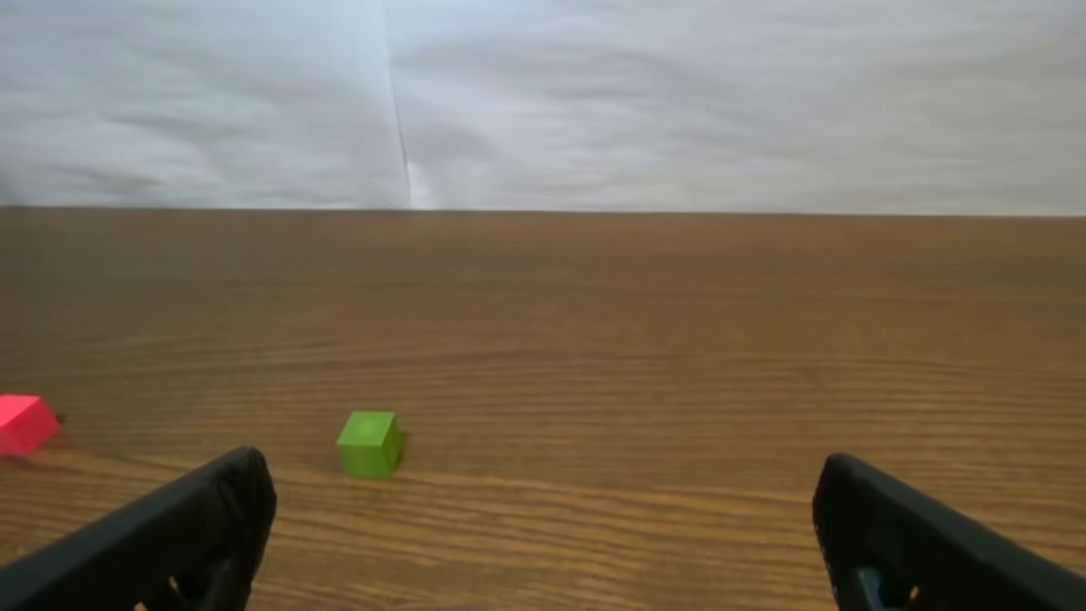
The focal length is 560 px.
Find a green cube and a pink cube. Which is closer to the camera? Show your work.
Green cube: pixel (370, 440), depth ≈ 31.0 cm
Pink cube: pixel (27, 421), depth ≈ 34.6 cm
Comparison: 31.0 < 34.6
Answer: green cube
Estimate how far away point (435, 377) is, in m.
0.396
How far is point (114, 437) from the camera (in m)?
0.356
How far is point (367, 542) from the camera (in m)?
0.281
